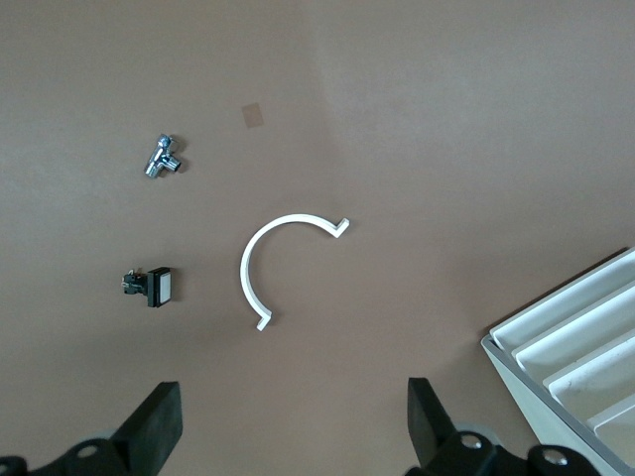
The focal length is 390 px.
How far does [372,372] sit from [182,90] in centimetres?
48.2

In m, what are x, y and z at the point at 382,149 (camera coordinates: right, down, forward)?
(0.085, -0.128, 0.527)

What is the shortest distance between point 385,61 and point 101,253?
1.541 ft

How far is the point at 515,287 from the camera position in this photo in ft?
1.86

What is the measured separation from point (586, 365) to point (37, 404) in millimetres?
740

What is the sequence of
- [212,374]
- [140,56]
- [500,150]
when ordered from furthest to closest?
[212,374] → [500,150] → [140,56]

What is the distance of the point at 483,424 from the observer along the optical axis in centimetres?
60.3

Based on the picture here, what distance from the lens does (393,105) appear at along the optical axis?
20.40 inches

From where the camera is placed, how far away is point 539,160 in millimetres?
538

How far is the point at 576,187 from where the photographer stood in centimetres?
54.7

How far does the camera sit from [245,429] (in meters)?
0.59

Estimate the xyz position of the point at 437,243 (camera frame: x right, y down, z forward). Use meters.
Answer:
(0.167, 0.002, 0.552)

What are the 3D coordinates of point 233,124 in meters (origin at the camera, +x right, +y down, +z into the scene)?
(-0.116, -0.158, 0.514)

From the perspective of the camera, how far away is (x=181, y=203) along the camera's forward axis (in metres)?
0.53

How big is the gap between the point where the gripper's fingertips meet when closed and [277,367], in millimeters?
432

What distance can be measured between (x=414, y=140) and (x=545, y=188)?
0.667ft

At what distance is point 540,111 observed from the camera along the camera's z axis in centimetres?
52.7

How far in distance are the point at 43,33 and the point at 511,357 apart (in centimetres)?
73.9

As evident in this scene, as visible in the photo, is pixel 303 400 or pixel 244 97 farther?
pixel 303 400

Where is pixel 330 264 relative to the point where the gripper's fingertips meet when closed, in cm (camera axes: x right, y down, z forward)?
(2.5, -3.1, 38.7)

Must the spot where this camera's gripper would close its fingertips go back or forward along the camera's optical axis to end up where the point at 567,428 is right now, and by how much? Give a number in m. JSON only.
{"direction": "forward", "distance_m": 0.238}

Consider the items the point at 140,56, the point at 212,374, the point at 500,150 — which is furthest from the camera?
the point at 212,374

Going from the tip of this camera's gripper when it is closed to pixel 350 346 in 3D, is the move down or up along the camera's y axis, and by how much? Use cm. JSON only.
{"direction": "down", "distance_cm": 9.3}

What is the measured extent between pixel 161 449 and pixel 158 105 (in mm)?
479

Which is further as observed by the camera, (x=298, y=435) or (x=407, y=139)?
(x=298, y=435)

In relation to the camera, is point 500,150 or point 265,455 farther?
point 265,455

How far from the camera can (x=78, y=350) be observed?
0.56 meters
